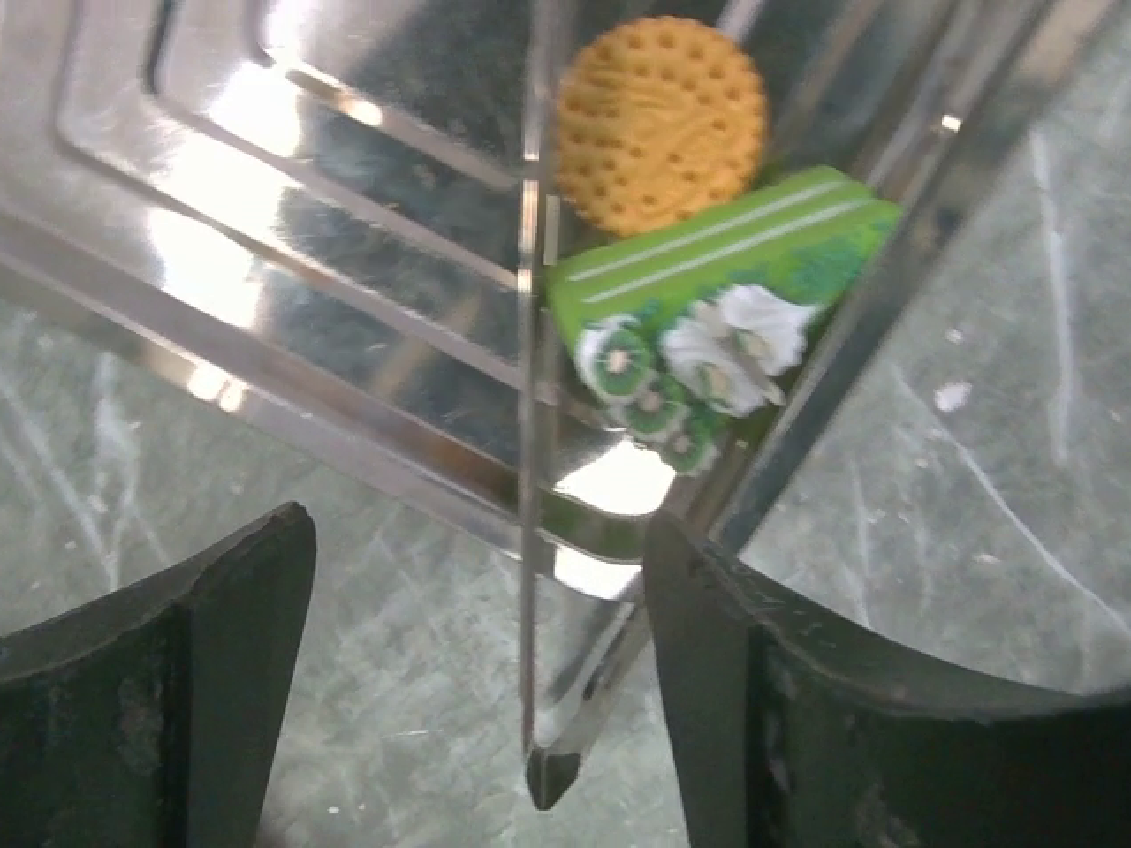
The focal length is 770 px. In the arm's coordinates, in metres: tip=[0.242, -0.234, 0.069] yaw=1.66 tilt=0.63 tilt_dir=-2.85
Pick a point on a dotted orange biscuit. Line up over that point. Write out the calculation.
Dotted orange biscuit: at (663, 92)
Where the gripper would land: (520, 431)
Offset right in the image ≈ 0.033 m
Offset up in the image ≈ 0.083 m
Image right, in the arm's axes = (cos(yaw), sin(yaw)) = (cos(1.66), sin(1.66)) = (-0.089, 0.996)
Image up, in the arm's axes = (-sin(yaw), cos(yaw)) = (-0.996, -0.089)
Move = offset right × image right + offset up × image up = 0.033 × (-0.089, 0.996) + 0.083 × (-0.996, -0.089) = (-0.086, 0.025) m
Target = tip + move = (0.242, -0.234) + (-0.086, 0.025) = (0.156, -0.209) m
Distance to move = √((-0.086)² + 0.025²) = 0.090 m
Already lined up (within 0.02 m)? 0.090 ≥ 0.02, so no
